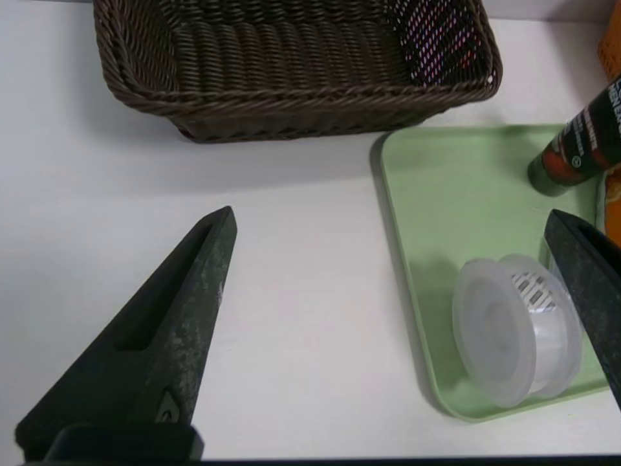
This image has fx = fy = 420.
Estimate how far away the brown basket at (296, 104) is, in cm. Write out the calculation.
Actual size: about 29.3 cm
Opposite edges: (103, 71), (502, 71)
Apparent size = 502 - 103 = 399 px
Depth = focal length * actual size / apparent size = 420 * 29.3 / 399 = 30.8 cm
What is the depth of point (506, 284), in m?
0.277
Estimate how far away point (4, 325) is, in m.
0.291
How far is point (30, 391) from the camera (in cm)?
28.0
